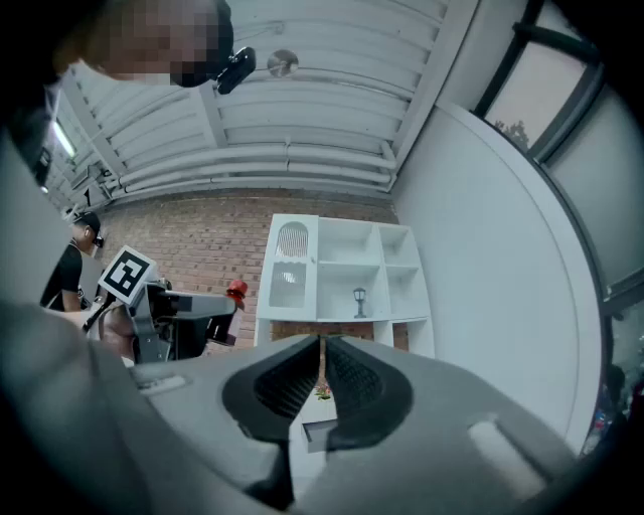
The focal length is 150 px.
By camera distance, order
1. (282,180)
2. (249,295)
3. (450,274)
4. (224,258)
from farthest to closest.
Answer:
1. (282,180)
2. (224,258)
3. (249,295)
4. (450,274)

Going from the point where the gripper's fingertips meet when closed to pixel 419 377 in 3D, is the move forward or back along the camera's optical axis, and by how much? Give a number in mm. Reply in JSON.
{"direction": "back", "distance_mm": 59}

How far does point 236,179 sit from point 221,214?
0.39 m

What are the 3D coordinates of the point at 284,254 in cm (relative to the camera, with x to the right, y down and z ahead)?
(-23.3, -1.1, 86.0)

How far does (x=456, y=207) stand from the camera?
795 millimetres

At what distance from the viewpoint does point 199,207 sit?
1319 millimetres

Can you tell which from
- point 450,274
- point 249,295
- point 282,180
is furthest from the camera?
point 282,180

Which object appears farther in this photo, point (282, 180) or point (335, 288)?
point (282, 180)

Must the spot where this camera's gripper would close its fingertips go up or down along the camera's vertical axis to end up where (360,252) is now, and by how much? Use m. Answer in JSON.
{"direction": "up", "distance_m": 0.085}

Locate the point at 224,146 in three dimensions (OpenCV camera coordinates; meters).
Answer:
(-1.091, -1.213, 1.268)

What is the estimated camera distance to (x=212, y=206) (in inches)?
52.71

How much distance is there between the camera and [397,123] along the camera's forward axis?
45.56 inches

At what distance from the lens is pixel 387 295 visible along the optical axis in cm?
83.0

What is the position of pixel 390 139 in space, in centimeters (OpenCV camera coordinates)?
(71.6, -127.2, 132.2)

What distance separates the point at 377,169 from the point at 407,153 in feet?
1.16

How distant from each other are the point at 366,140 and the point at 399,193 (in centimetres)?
68.9

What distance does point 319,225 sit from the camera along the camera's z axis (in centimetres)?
106.0

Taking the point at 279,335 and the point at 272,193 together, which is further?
the point at 272,193

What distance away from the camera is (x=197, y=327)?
6.09 inches

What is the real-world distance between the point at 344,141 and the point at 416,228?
46.27 inches

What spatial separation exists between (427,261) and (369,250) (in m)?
0.48

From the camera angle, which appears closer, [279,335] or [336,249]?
[279,335]

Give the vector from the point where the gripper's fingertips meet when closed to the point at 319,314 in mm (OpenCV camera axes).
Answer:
(-27, 329, 865)

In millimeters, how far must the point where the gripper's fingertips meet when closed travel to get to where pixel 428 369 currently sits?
77

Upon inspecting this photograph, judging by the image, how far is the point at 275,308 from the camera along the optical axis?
722 mm

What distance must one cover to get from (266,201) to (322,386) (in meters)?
1.59

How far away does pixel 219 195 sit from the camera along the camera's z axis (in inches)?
55.63
